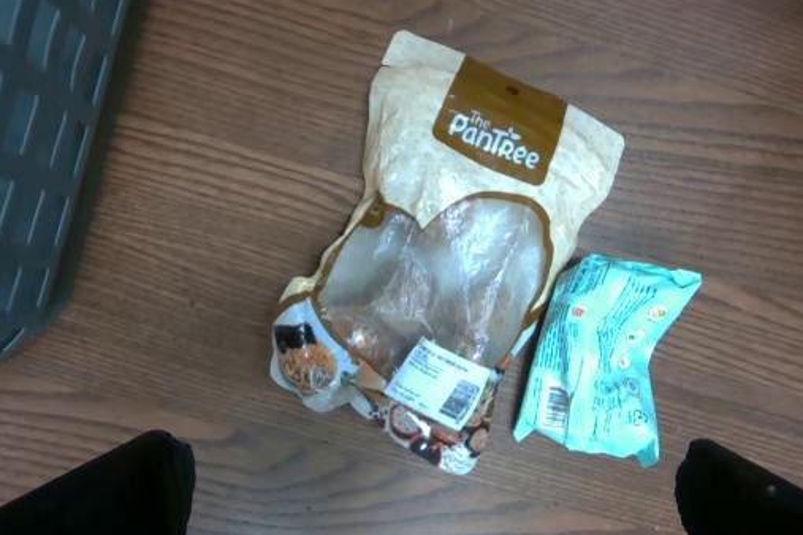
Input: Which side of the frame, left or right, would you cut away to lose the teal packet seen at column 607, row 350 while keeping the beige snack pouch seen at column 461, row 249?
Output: Right.
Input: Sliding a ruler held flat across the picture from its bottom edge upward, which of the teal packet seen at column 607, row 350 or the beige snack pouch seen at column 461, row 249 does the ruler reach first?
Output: The teal packet.
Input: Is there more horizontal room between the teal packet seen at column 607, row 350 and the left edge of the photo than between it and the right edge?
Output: Yes.
